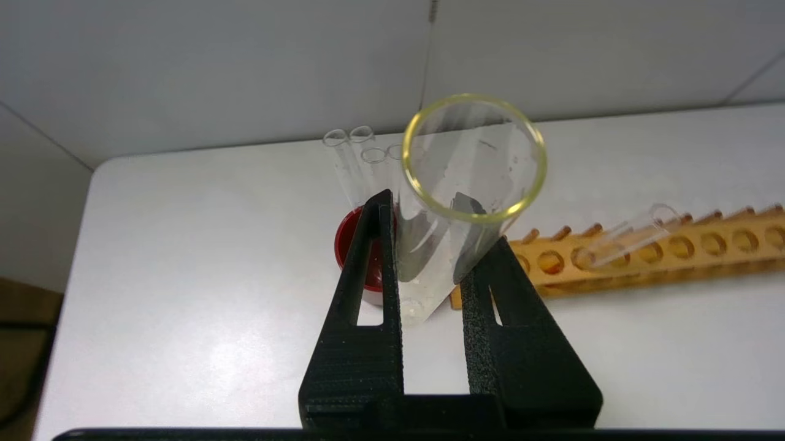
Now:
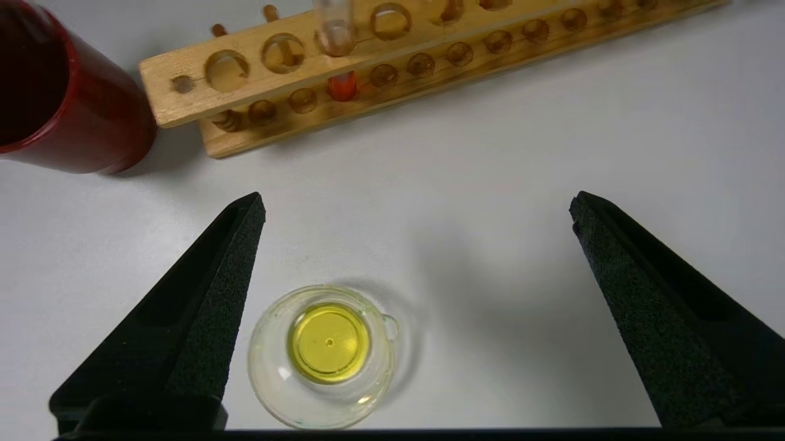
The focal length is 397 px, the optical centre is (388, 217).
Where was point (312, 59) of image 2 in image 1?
[568, 268]
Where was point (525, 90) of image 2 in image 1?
[676, 301]
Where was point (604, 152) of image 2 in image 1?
[743, 360]
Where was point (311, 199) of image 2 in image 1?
hidden
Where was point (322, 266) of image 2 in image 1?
hidden
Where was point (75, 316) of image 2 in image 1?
hidden
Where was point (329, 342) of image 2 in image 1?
out of view
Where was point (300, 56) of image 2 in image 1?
[561, 266]
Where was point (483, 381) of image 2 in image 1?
out of view
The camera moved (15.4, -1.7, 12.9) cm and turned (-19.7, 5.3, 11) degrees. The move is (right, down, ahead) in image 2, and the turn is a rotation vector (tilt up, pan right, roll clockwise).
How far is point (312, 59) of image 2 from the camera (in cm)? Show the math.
Same point in image 1: (568, 268)
Lens distortion: small
Without the rotation = (568, 268) rotated by (19.7, -5.3, -11) degrees = (523, 99)
Shift in x = 523 - 312 = 211 px
Pixels from centre = 523 - 388 = 135 px
Depth = (focal length * move right - pixels from centre * move ahead) / shift = (397 * 15.4 - 135 * 12.9) / 211 = (6113.8 - 1741.5) / 211 = 4372.3 / 211 = 20.7 cm
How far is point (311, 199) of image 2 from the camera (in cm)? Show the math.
Same point in image 1: hidden, so can't triangulate
Depth ~ 28.5 cm
